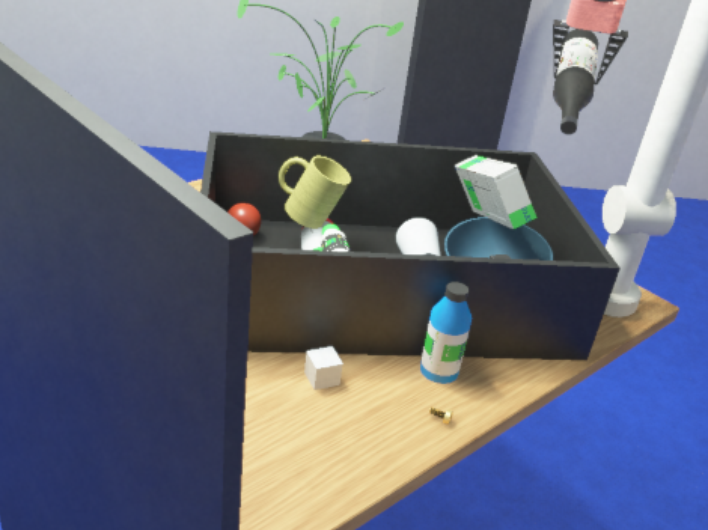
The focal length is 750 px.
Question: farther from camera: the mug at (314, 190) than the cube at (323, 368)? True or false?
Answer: true

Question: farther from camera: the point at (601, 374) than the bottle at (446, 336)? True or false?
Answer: true

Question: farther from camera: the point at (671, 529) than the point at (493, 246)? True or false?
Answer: true

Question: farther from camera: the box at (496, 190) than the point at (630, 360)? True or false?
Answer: false

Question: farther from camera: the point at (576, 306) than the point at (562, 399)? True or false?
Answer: false

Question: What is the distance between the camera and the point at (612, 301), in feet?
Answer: about 4.1 ft

